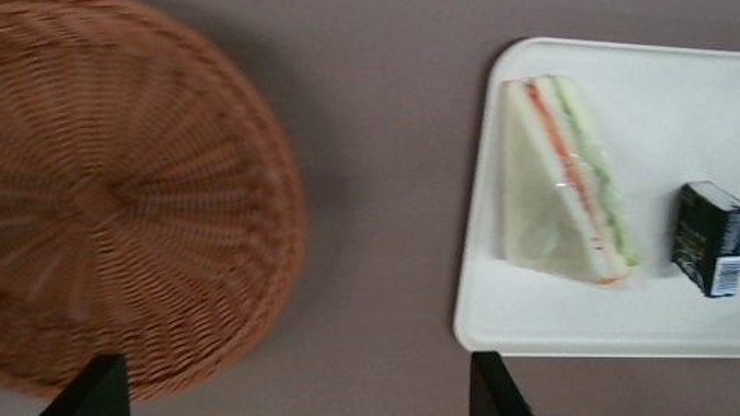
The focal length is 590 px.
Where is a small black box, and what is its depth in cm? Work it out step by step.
Location: (710, 238)
Edges: (698, 289), (720, 187)
Apparent size = sqrt((720 - 698)**2 + (289 - 187)**2) = 104 px
Physical size ~ 8.0 cm
Depth = focal length * physical size / apparent size = 590 * 8.0 / 104 = 45.4 cm
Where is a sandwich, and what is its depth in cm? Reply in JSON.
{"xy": [565, 184], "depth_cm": 44.3}
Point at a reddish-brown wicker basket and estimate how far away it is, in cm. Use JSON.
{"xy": [68, 174], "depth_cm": 41.0}
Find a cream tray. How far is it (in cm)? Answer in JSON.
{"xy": [730, 100], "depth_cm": 44.3}
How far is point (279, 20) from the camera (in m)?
0.40
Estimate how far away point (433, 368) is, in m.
0.51
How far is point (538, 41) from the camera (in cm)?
41.0
